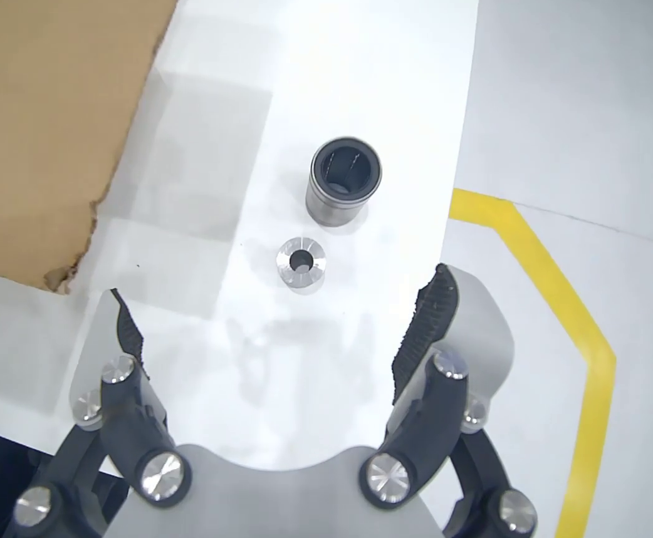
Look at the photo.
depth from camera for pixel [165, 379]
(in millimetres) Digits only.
253
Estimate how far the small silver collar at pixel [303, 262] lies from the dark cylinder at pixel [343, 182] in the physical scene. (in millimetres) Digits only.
90
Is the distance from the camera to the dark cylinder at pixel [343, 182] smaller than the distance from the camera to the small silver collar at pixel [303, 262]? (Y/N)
N
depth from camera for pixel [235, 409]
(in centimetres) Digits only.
25.7
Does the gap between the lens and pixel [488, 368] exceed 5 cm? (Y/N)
Y
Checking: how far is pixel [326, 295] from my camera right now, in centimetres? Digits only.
27.4
